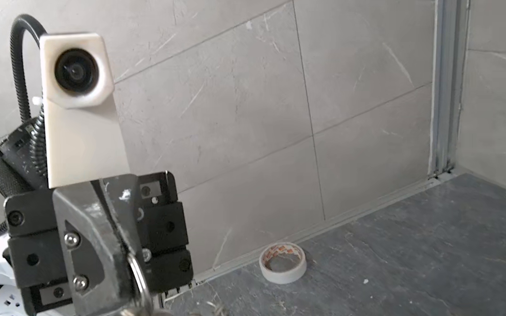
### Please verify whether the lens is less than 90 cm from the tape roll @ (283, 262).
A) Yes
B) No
A

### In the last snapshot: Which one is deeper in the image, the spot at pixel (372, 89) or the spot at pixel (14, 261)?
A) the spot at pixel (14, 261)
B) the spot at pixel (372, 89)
B

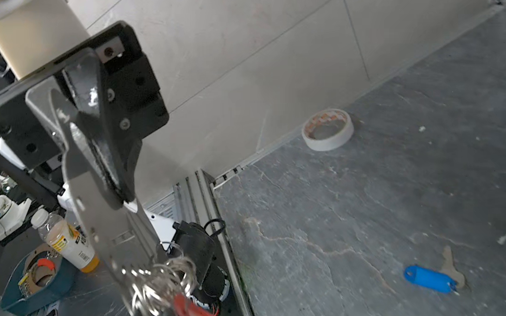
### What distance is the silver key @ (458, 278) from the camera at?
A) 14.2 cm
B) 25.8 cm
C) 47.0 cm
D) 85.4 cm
C

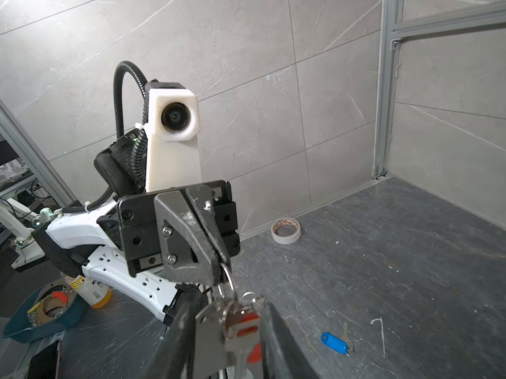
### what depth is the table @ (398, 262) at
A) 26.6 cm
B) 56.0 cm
B

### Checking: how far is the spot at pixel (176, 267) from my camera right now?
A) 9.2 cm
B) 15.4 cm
B

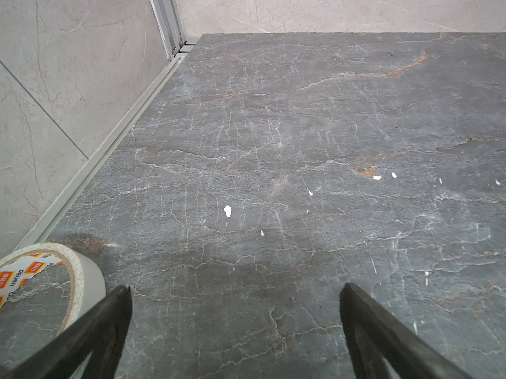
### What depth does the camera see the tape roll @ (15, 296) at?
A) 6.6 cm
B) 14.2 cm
B

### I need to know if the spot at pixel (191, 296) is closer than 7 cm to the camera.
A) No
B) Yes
A

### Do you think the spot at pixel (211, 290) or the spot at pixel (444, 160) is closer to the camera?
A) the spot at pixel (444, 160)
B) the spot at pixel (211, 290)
B

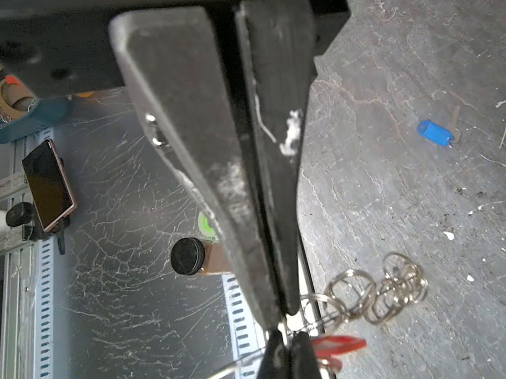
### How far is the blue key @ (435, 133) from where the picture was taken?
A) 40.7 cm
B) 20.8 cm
A

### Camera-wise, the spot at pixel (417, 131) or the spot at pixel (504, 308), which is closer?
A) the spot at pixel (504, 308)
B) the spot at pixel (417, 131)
A

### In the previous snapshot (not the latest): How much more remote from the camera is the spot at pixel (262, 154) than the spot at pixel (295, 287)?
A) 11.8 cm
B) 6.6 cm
B

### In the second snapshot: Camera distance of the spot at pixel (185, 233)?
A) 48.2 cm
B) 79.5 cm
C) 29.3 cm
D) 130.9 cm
A

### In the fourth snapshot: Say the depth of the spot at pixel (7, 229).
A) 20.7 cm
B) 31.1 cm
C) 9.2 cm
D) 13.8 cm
A

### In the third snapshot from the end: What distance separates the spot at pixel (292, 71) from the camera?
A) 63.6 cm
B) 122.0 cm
A

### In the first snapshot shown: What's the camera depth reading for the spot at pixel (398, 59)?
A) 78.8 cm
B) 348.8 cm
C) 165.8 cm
A

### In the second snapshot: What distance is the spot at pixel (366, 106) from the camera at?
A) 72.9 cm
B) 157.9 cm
A

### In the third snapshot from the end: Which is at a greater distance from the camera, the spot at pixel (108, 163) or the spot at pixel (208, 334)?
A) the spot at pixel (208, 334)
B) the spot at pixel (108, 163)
B

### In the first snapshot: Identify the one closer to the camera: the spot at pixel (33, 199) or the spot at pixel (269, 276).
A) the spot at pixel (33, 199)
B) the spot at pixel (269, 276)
A

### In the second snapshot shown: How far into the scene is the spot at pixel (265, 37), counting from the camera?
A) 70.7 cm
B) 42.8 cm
A

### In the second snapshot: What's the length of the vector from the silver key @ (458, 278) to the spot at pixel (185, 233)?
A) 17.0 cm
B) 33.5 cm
B

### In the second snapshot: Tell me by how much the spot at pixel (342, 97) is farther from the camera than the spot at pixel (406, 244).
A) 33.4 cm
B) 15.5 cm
A

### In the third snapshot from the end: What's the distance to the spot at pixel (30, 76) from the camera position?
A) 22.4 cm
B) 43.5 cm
B

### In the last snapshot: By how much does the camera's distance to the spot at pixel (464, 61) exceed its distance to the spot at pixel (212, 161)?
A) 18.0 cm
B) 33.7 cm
B

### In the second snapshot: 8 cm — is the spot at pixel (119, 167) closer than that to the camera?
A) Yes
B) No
B

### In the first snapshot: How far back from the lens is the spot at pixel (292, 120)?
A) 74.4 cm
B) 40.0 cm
A

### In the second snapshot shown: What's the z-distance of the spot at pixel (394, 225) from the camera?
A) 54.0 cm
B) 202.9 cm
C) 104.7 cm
A

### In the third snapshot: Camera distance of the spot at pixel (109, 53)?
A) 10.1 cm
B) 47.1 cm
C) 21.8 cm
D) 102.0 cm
B

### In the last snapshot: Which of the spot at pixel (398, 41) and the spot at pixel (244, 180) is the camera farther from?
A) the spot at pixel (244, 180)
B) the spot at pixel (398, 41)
B

